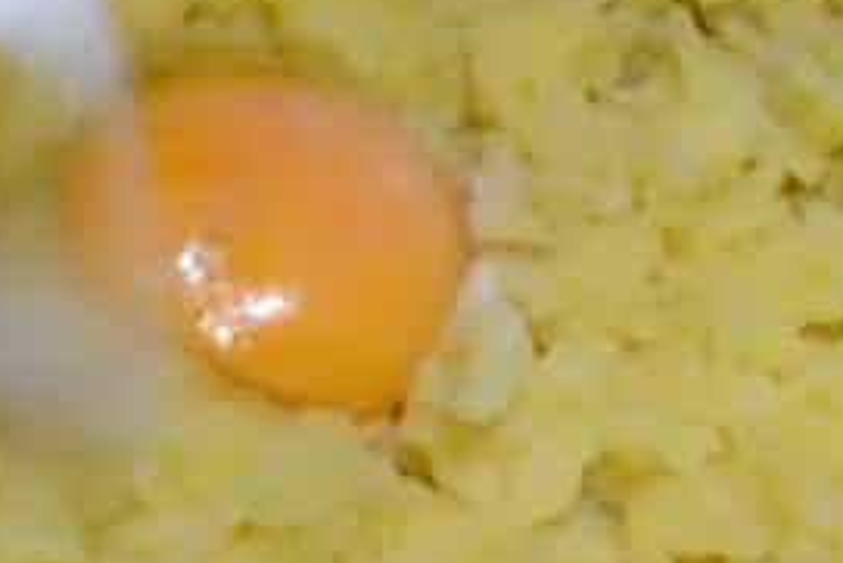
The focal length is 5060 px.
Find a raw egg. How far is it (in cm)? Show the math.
Position in the image: (278, 234)
Opposite edges: (91, 138), (446, 321)
Size in the image = sqrt((446 - 91)^2 + (321 - 138)^2) = 399 px
Actual size: about 3.9 cm
Depth = focal length * actual size / size in the image = 5060 * 3.9 / 399 = 49.5 cm
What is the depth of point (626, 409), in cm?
48.7
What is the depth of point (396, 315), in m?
0.494
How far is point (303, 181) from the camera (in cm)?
49.6
